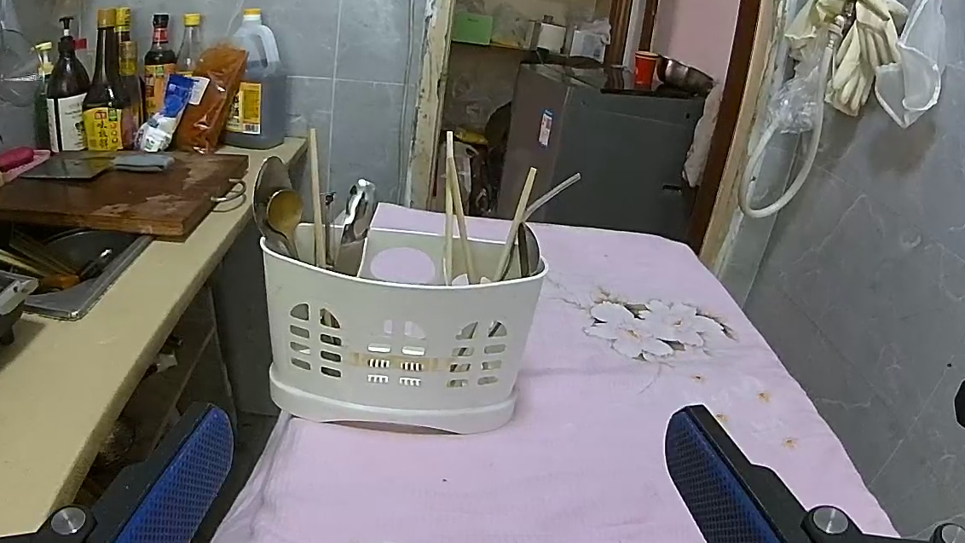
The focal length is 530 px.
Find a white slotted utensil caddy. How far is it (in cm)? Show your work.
Pixel: (365, 348)
Edges: (268, 317), (526, 340)
Span in the image = √((526 - 268)² + (340 - 317)²) = 259 px
Actual span ≈ 17.4 cm
Depth = focal length × actual span / span in the image = 530 × 17.4 / 259 = 35.6 cm
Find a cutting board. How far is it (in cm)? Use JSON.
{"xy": [161, 205], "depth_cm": 56.4}
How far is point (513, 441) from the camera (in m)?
0.368
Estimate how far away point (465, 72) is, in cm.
210.3
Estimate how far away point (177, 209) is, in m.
0.561
